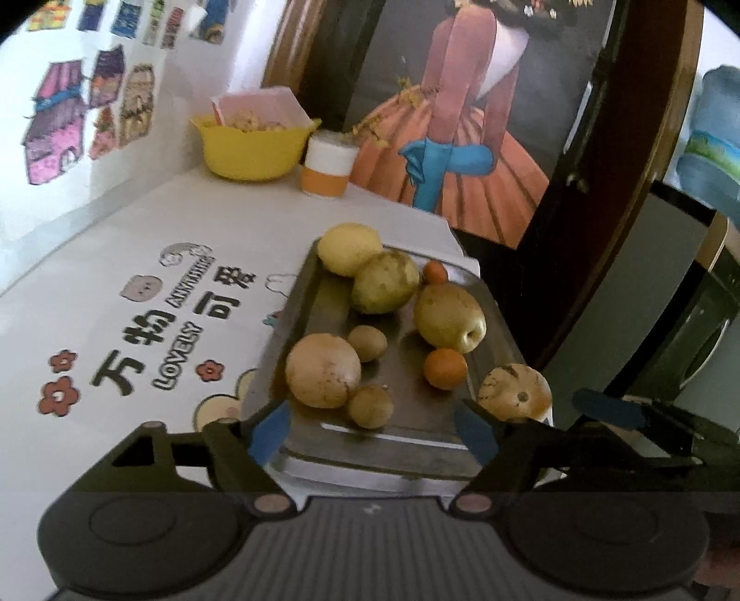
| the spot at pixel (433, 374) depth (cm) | 24.1 |
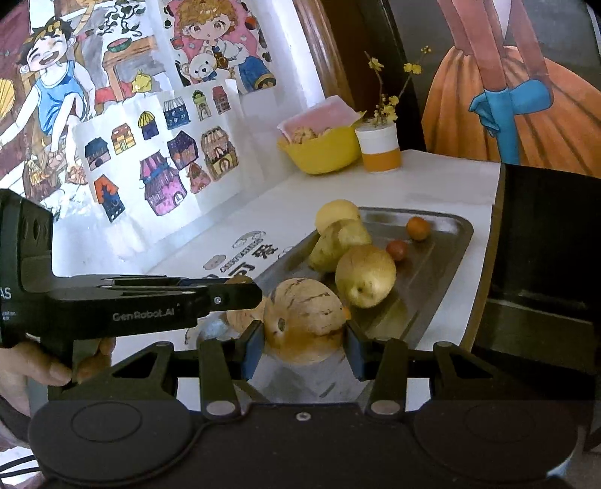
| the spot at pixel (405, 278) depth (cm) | 27.1 |
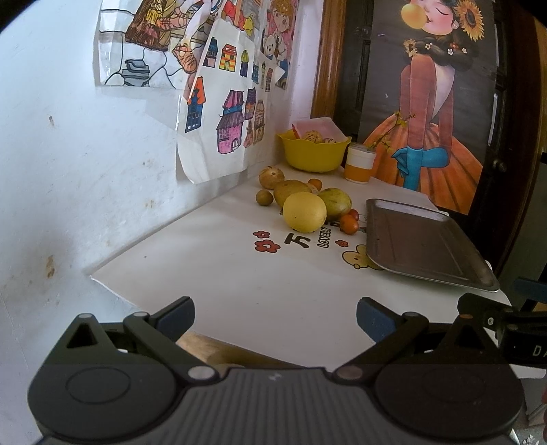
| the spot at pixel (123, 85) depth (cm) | 18.1 |
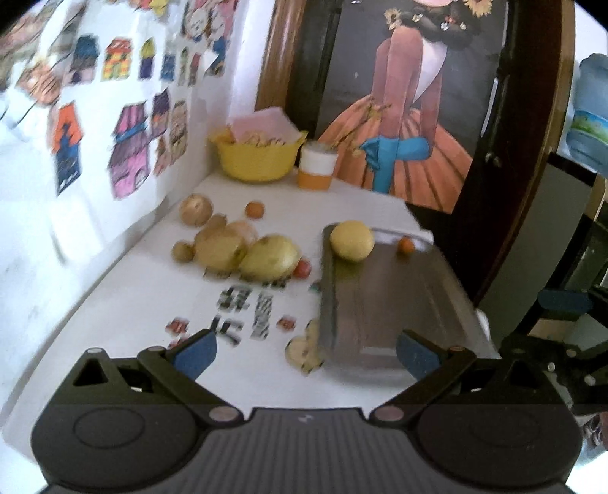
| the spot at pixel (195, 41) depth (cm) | 32.8 |
